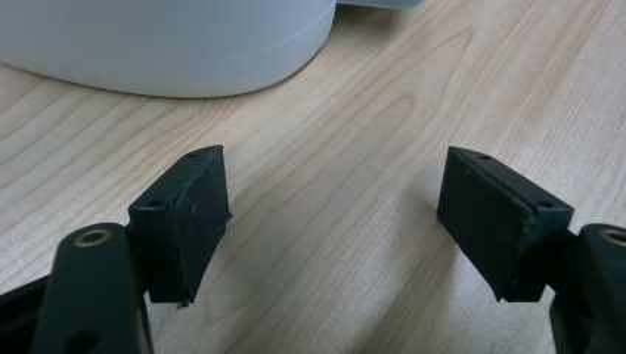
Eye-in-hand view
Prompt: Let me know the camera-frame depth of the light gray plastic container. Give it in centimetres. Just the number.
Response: 10.1

